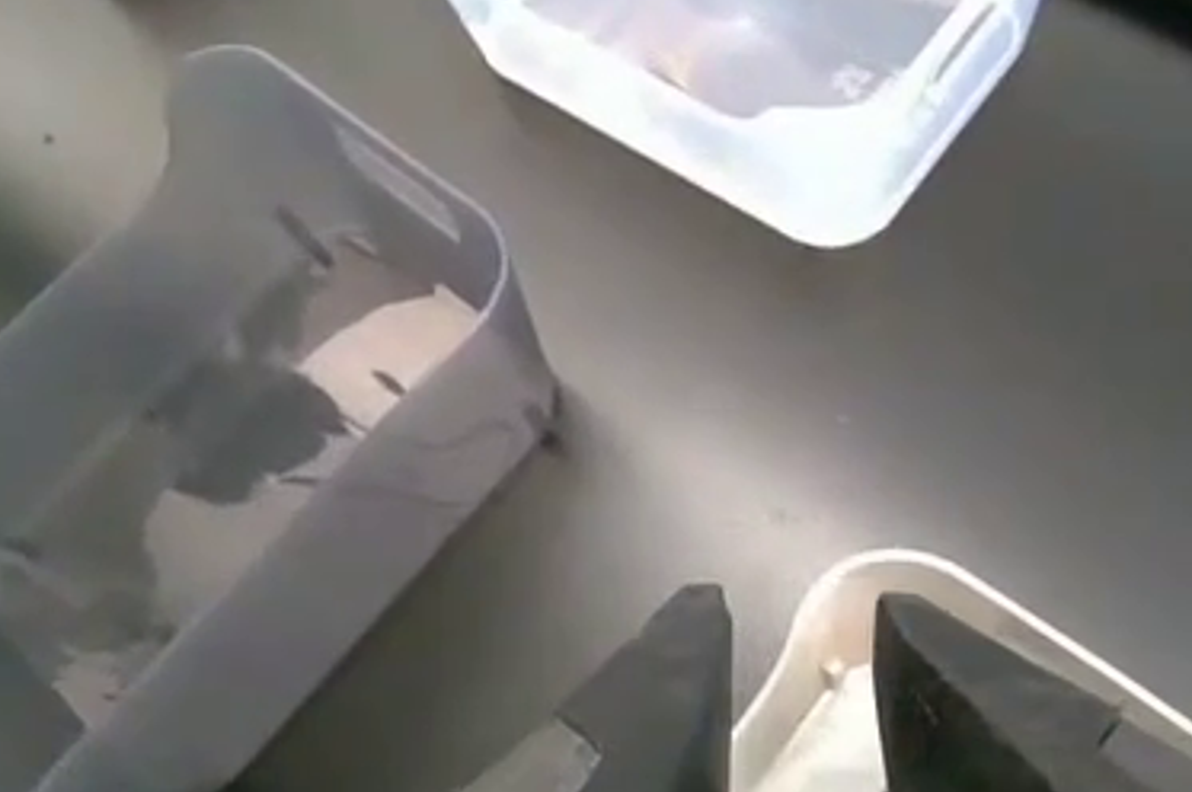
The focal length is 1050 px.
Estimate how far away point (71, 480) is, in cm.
35.4
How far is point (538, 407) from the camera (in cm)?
32.6
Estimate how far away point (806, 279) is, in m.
0.353
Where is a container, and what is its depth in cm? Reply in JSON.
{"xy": [62, 576], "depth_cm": 34.7}
